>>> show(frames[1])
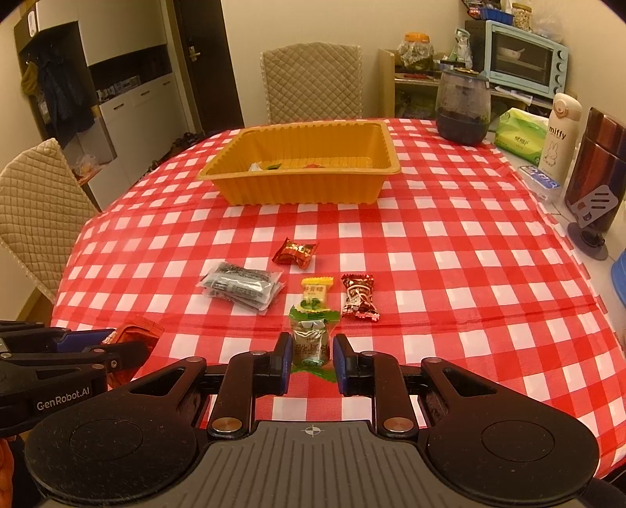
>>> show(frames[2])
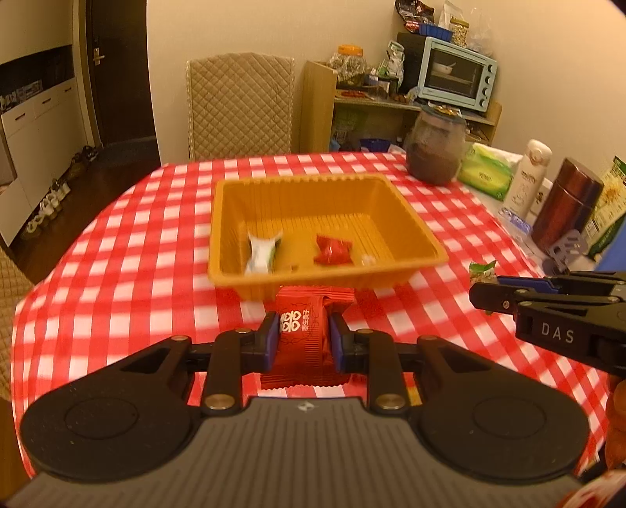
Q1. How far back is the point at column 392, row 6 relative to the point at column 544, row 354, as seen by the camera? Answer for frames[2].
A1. 0.738 m behind.

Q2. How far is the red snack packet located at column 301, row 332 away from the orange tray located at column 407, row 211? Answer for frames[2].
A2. I get 0.311 m.

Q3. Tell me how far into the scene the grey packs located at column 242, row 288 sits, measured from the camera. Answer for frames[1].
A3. 0.283 m or so.

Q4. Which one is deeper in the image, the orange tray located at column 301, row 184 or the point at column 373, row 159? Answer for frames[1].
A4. My answer is the point at column 373, row 159.

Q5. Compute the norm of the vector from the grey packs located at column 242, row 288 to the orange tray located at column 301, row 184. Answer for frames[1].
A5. I get 0.167 m.

